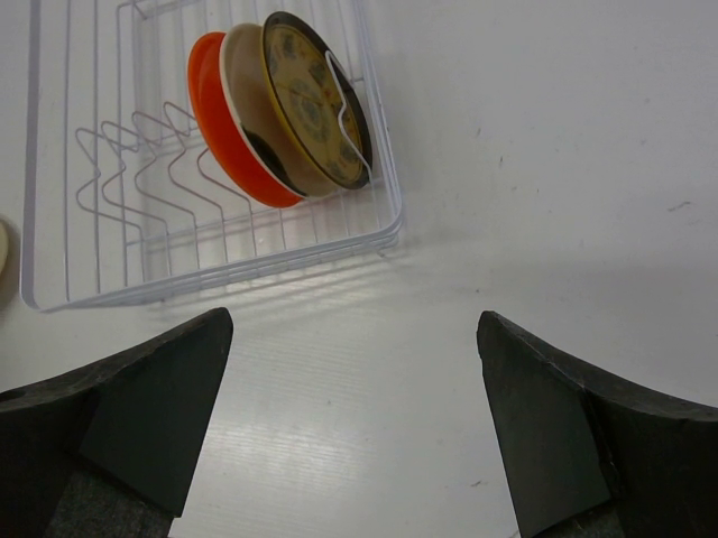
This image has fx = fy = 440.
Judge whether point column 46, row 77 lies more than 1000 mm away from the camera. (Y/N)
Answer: N
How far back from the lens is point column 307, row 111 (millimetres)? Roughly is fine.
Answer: 343
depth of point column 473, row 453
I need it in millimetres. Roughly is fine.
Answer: 354
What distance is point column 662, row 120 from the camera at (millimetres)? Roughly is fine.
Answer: 378
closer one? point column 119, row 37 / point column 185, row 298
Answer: point column 185, row 298
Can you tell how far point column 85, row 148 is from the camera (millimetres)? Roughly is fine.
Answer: 502
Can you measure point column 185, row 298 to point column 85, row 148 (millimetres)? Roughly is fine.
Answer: 231
